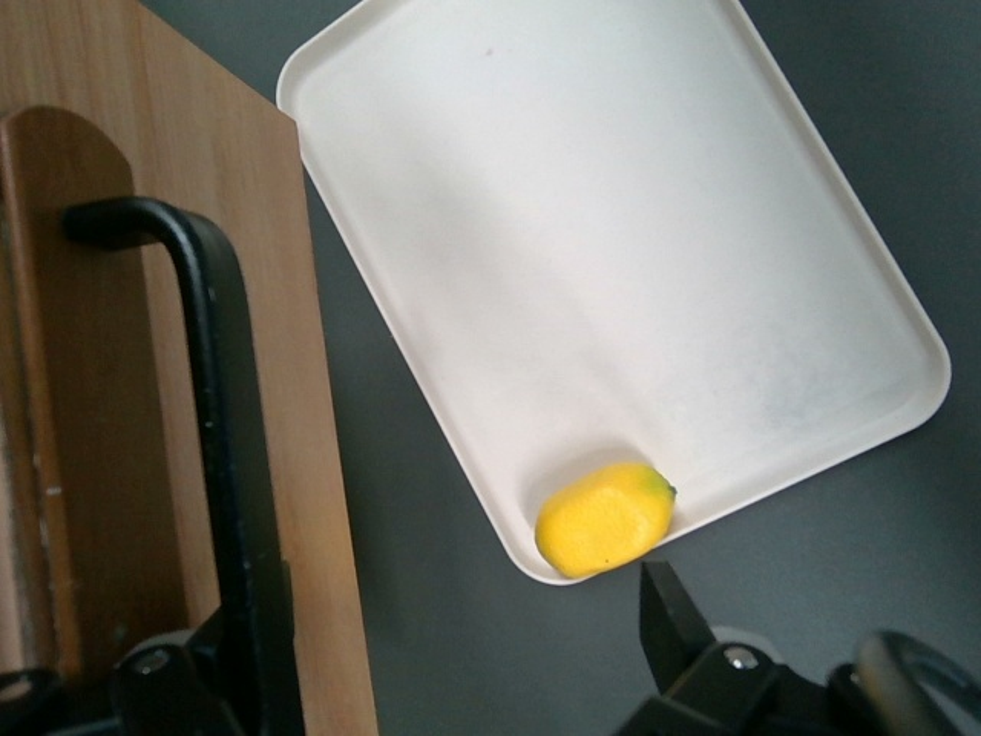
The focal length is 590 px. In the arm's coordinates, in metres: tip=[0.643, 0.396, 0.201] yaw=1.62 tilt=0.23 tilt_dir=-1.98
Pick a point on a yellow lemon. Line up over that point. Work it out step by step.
Yellow lemon: pixel (603, 519)
Where the gripper would land: (558, 444)
Error right in the picture ≈ 0.028 m
Error up in the picture ≈ -0.033 m
Picture right, in the arm's axes = (cos(yaw), sin(yaw)) = (cos(1.62), sin(1.62)) = (-0.049, 0.999)
Picture up, in the arm's axes = (-sin(yaw), cos(yaw)) = (-0.999, -0.049)
Move = error right × picture right + error up × picture up = 0.028 × (-0.049, 0.999) + (-0.033) × (-0.999, -0.049) = (0.032, 0.030) m
Goal = tip + move = (0.643, 0.396) + (0.032, 0.030) = (0.675, 0.426) m
Length of the move = √(0.032² + 0.030²) = 0.044 m
Lined up before moving (within 0.02 m)? 0.044 ≥ 0.02, so no
